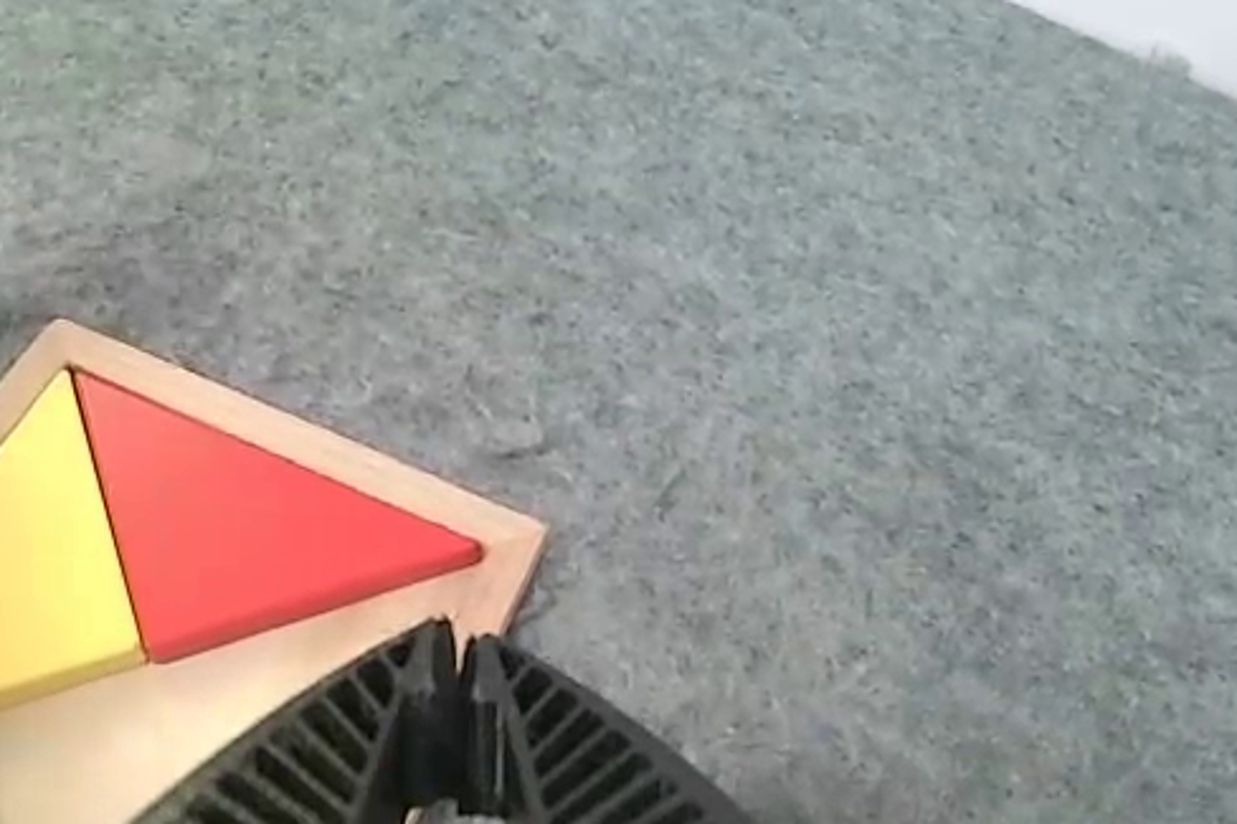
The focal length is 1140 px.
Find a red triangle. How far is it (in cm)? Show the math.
Location: (242, 543)
Opposite edges: (199, 650), (282, 457)
Apparent size = sqrt((282 - 199)**2 + (650 - 457)**2) = 210 px
Physical size ~ 4.4 cm
Distance from the camera = focal length * physical size / apparent size = 1140 * 4.4 / 210 = 23.9 cm
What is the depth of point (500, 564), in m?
0.24
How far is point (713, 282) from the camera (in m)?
0.29
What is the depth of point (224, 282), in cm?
27.6
